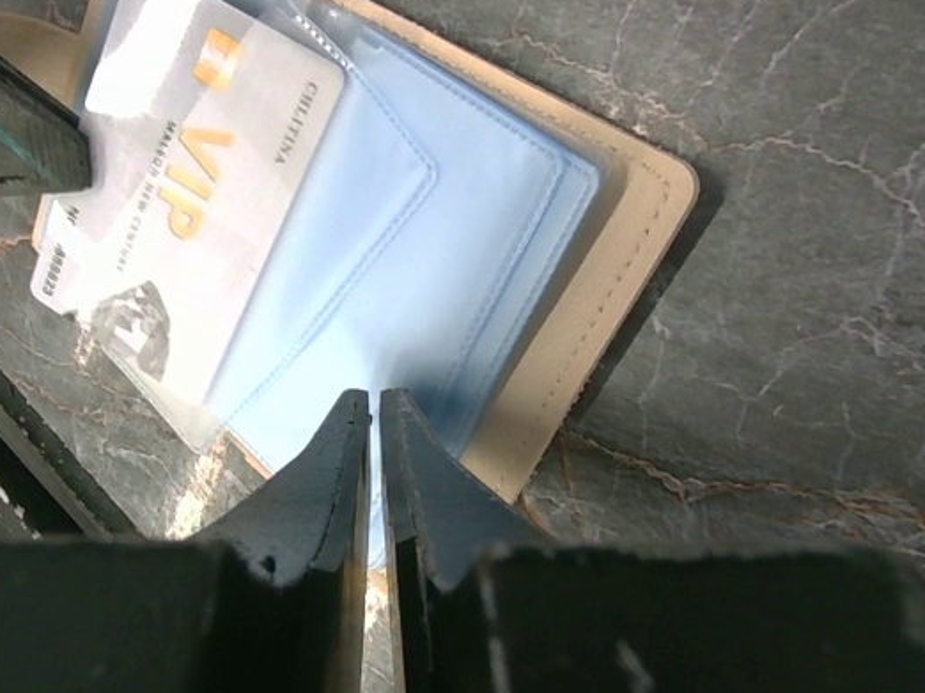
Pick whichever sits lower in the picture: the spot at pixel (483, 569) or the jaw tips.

The spot at pixel (483, 569)

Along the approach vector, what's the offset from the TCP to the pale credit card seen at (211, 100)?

0.062 m

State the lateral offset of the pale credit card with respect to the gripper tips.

Left: 0.037 m

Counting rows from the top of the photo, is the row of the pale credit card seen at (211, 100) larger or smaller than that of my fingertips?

Smaller

